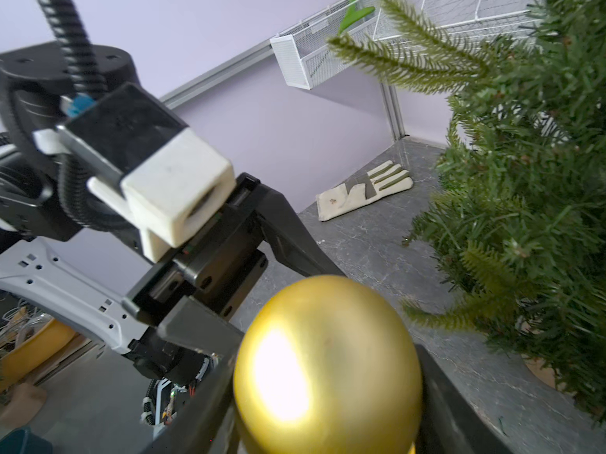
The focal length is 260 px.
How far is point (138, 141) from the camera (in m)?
0.082
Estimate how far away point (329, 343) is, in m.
0.068
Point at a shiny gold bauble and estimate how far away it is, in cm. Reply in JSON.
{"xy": [327, 381], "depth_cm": 6.3}
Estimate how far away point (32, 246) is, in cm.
34.6
